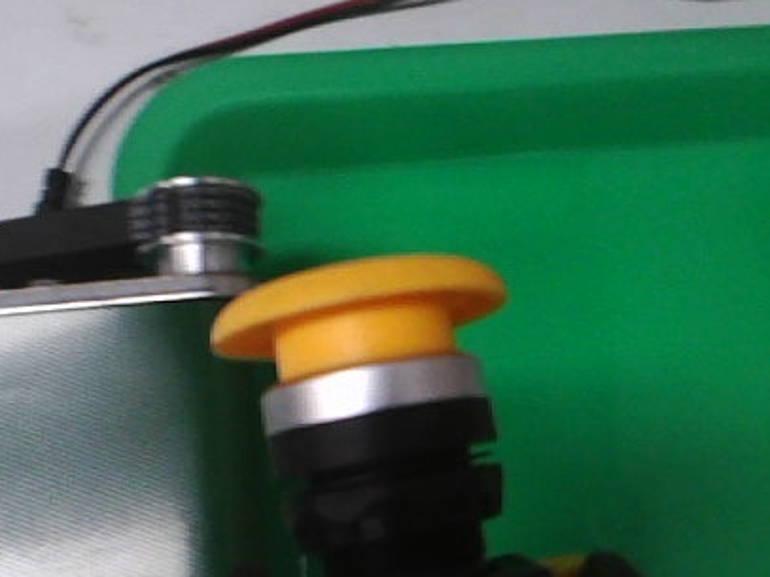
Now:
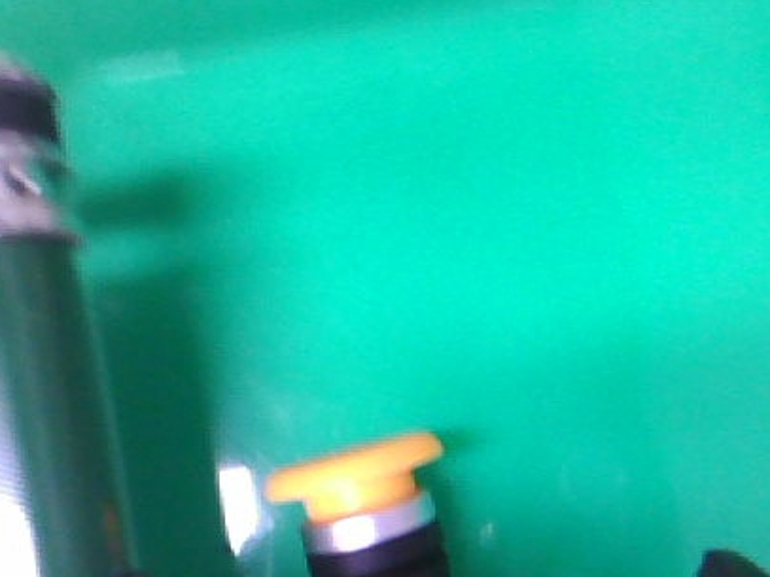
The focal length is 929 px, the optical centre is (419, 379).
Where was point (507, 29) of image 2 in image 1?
[566, 165]
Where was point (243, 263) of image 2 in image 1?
hidden
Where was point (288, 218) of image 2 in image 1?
hidden
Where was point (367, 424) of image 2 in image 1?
hidden
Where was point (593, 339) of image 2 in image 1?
[621, 414]
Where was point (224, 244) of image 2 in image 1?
hidden
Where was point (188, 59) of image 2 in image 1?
[315, 170]
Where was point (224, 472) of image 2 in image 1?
hidden
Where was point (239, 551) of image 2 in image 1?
hidden
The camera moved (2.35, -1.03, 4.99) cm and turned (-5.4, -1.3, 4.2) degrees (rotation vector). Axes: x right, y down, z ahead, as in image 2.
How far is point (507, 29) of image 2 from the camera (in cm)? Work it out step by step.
Match in image 1: (566, 165)
Lens distortion: small
With the camera's turn undone = (566, 165) rotated by (5.4, 1.3, -4.2) degrees = (572, 58)
Parallax in x = 572 − 507 = 65 px
Pixels from centre = 572 − 419 = 153 px
Depth = (focal length × move right − pixels from centre × move ahead) ÷ parallax = (929 × 2.35 − 153 × 4.99) ÷ 65 = (2183.15 − 763.47) ÷ 65 = 1419.68 ÷ 65 = 21.8 cm
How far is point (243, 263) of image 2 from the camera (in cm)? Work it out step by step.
Match in image 1: hidden, so can't triangulate
Depth by eye ≈ 21.4 cm
